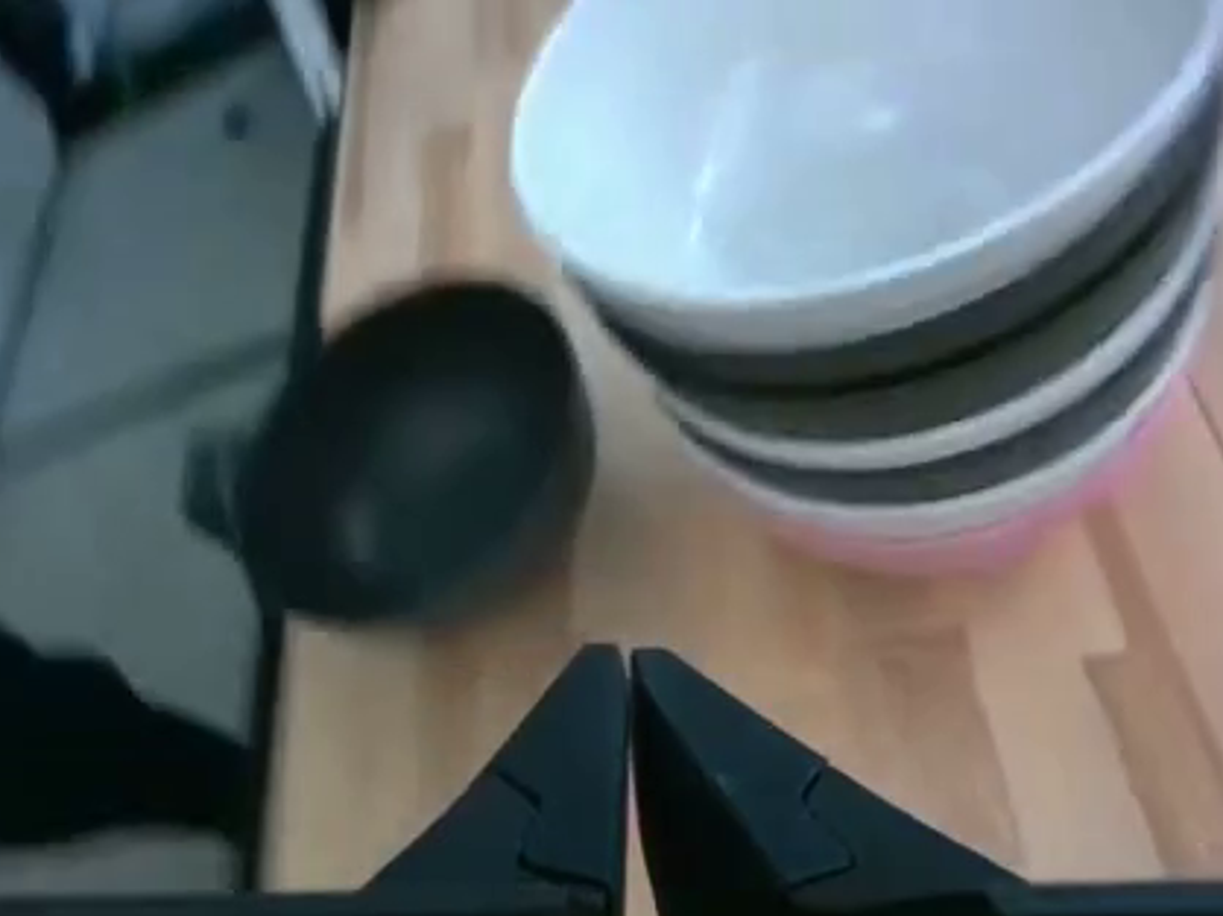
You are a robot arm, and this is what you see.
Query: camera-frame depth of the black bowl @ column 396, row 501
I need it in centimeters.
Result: 40.4cm.
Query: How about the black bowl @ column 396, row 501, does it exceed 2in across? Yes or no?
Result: Yes.
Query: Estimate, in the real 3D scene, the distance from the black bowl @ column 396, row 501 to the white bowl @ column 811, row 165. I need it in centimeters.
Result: 21.4cm.
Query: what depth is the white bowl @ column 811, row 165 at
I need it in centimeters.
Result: 27.5cm.
